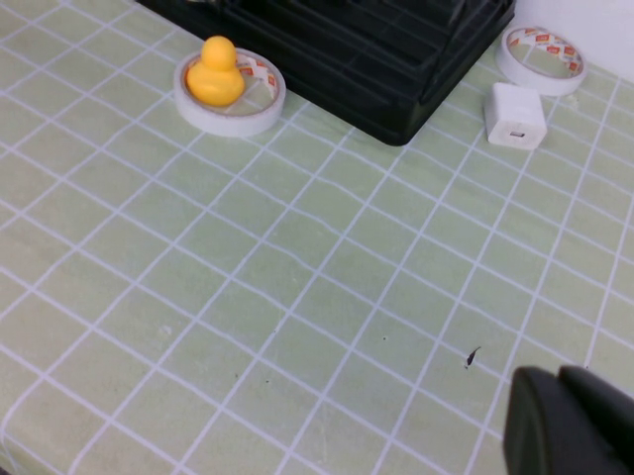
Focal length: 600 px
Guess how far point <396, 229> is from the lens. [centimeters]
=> 46.2 cm
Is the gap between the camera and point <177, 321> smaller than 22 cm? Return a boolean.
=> False
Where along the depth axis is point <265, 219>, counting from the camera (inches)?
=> 17.6 in
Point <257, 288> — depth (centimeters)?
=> 40.9 cm
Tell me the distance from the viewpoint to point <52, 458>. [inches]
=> 12.8 in
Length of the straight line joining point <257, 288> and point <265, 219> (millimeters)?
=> 62 mm
